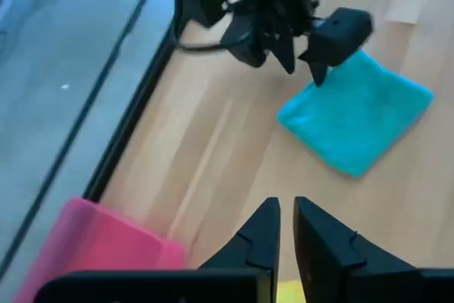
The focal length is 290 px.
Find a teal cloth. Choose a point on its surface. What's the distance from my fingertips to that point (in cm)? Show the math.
Where the fingertips would meet: at (283, 214), depth: about 11.0 cm
Teal cloth: at (348, 116), depth: about 39.4 cm
Ahead = object depth - fingertip depth = 39.4 - 11.0 = 28.4 cm
Right of the fingertips: about 11.5 cm
Down from the fingertips: about -8.4 cm
Total distance = sqrt(ahead^2 + right^2 + down^2) = sqrt(28.4^2 + 11.5^2 + (-8.4)^2) = 31.8 cm
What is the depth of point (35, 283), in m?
0.412
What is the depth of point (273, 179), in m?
0.403
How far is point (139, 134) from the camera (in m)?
0.492
